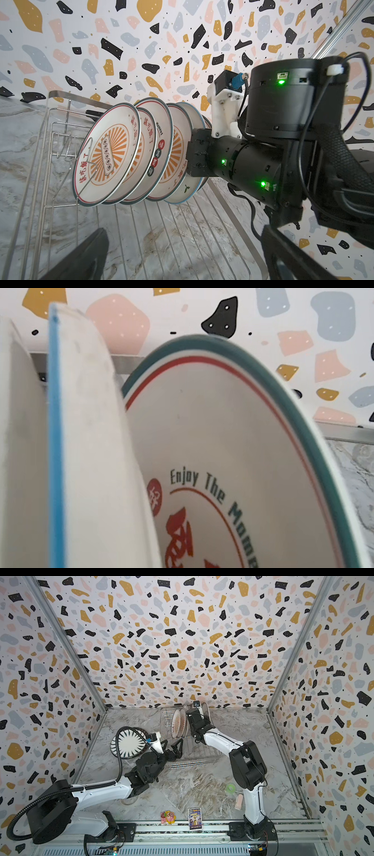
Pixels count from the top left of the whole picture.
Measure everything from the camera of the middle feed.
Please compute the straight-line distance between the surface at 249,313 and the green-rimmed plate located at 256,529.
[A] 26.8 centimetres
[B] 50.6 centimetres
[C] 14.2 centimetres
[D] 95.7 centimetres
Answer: A
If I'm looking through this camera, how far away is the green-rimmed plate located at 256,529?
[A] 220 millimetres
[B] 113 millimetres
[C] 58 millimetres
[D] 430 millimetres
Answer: B
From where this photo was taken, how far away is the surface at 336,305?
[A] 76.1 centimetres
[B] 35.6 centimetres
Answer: B
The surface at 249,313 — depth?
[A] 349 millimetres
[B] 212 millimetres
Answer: A
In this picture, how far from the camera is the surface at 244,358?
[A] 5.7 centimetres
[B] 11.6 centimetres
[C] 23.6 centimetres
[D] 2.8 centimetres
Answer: B
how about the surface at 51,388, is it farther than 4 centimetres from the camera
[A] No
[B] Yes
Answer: B
